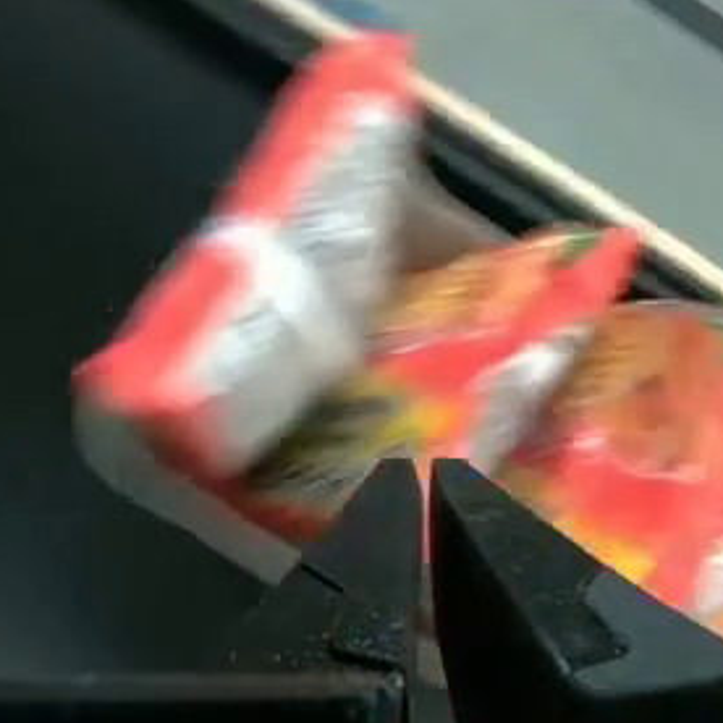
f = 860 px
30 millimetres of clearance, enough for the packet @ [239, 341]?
no
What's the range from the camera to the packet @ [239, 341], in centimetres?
approx. 20.6 centimetres
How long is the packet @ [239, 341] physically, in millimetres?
approx. 115 millimetres
